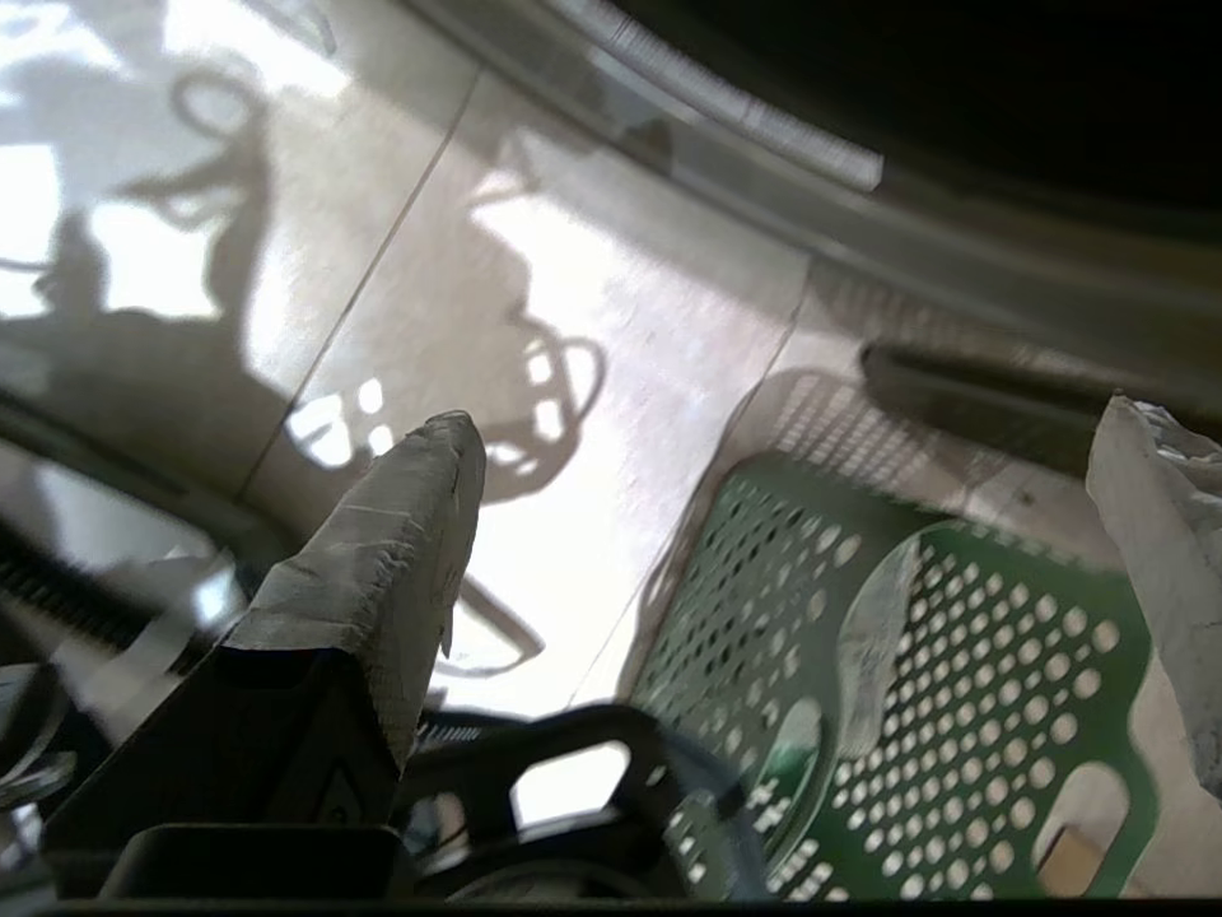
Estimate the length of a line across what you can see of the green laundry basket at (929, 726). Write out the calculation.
Real span ~ 42.1 cm
Edge pixels: (659, 633), (1156, 805)
Span in the image = sqrt((1156 - 659)**2 + (805 - 633)**2) = 526 px
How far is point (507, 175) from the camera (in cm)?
66.5
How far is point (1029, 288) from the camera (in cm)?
38.4
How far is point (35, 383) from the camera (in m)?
0.583
